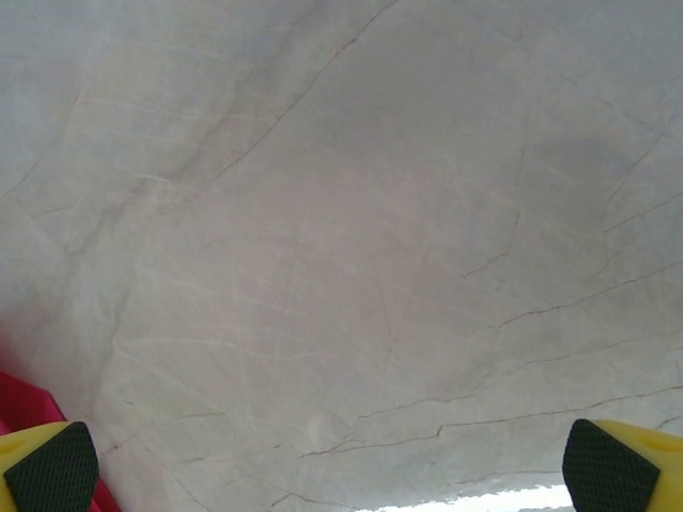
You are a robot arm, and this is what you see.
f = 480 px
### I'm checking: the point at x=625, y=244 further than 55 mm from the camera? (Y/N)
Y

### I'm checking: the point at x=661, y=409 further than 300 mm from the camera? (Y/N)
N

### I'm checking: the point at x=633, y=49 further than 50 mm from the camera? (Y/N)
Y

### I'm checking: the point at x=49, y=418 further than 400 mm from the camera? (Y/N)
N

### I'm checking: the point at x=78, y=459 further than 40 mm from the camera? (Y/N)
Y

